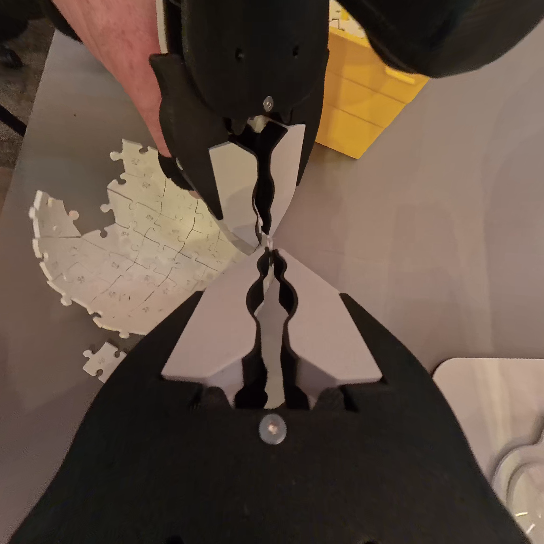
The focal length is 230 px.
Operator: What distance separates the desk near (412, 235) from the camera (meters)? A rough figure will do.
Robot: I'd estimate 0.23 m.
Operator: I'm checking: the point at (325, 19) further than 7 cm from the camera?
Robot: yes
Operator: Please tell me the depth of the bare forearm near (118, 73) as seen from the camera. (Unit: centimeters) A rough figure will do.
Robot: I'd say 10 cm.
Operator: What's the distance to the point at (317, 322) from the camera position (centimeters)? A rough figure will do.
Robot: I'd estimate 8 cm.
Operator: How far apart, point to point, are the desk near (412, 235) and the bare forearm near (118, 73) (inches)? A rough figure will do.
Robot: Best guess: 10 in.
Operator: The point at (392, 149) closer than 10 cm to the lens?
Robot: no
